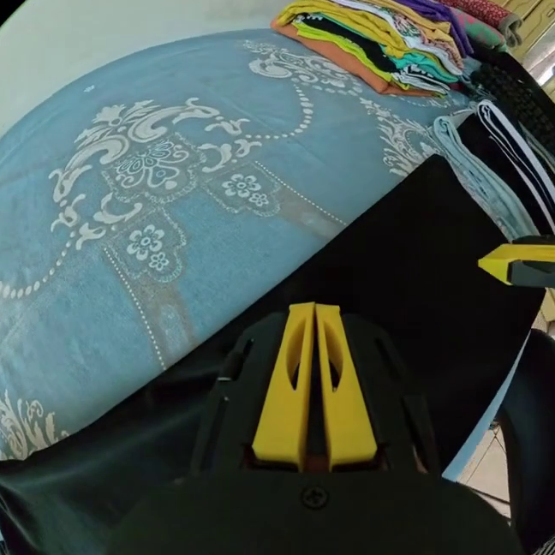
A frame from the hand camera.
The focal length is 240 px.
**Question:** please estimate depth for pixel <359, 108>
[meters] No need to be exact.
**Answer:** 0.53 m.

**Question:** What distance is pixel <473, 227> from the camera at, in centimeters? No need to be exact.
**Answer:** 40 cm.

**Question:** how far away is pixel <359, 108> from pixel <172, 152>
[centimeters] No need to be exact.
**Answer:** 47 cm.

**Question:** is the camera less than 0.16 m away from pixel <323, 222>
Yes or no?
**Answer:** No.

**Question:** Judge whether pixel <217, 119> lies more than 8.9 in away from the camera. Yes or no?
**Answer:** Yes.

